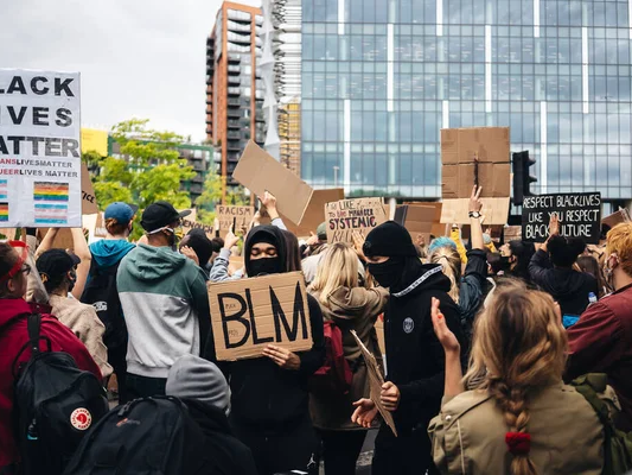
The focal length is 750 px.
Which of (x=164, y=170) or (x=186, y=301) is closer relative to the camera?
(x=186, y=301)

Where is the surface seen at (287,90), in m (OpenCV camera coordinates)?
(-2.76, -14.23, 72.96)

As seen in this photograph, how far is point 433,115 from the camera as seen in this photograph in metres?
65.1

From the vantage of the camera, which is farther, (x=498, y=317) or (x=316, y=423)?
(x=316, y=423)

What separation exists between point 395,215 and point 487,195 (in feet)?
9.19

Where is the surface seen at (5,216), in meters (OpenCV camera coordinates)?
(-2.21, -0.15, 5.35)

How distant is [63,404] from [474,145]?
738 cm

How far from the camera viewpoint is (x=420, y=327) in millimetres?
3975

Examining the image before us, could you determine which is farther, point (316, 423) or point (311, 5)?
point (311, 5)

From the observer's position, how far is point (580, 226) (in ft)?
30.3

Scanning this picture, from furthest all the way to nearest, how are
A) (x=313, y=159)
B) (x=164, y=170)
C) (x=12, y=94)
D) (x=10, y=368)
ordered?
(x=313, y=159) > (x=164, y=170) > (x=12, y=94) > (x=10, y=368)

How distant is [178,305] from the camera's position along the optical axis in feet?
15.3

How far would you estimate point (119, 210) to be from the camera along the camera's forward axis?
229 inches

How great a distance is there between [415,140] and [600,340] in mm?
62981

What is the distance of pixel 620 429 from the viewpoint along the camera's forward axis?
126 inches

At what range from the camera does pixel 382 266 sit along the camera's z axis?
4.16 meters

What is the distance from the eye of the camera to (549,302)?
104 inches

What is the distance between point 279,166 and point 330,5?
5943 centimetres

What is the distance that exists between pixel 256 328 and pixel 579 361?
169cm

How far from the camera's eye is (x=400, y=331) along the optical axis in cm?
408

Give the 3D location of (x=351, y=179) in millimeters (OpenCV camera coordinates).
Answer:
(3065, -4955, 64667)

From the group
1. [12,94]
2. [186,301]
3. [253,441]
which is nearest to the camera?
[253,441]

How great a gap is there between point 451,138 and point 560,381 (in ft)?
23.9
